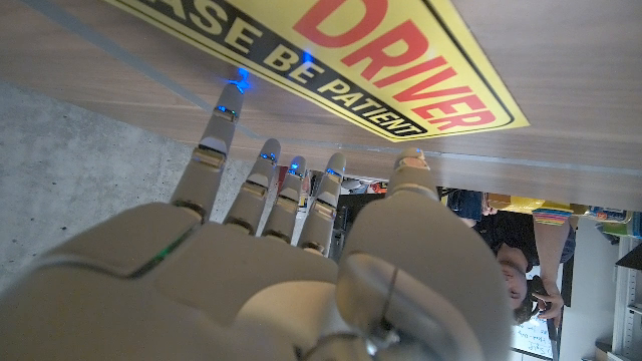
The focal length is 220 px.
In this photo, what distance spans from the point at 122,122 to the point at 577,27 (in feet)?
1.552

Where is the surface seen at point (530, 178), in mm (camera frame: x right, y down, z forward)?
(269, -8, 280)

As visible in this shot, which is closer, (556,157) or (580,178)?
(556,157)

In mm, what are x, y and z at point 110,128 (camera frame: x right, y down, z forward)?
(-305, -78, 329)

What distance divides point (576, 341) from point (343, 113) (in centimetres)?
277.5

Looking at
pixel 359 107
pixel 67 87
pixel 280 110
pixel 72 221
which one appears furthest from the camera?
pixel 72 221

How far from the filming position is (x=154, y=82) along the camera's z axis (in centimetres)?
17.2

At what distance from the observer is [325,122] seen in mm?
198

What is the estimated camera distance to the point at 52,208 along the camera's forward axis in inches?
11.04

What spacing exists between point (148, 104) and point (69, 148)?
0.162 m

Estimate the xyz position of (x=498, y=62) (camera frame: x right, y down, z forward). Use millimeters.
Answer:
(76, -48, 93)

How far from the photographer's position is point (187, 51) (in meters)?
0.122

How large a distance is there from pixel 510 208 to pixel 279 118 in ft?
2.685

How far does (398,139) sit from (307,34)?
0.146 meters

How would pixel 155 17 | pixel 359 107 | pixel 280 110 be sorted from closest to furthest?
1. pixel 155 17
2. pixel 359 107
3. pixel 280 110

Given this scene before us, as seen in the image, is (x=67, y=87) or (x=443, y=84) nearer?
(x=443, y=84)

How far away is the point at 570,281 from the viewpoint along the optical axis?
5.280 feet

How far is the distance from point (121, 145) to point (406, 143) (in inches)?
16.29

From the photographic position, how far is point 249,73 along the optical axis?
0.135 meters

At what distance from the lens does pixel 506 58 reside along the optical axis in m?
0.091

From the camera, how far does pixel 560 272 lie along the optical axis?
5.371 feet

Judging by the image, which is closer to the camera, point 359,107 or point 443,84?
point 443,84

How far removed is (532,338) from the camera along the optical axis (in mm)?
1629
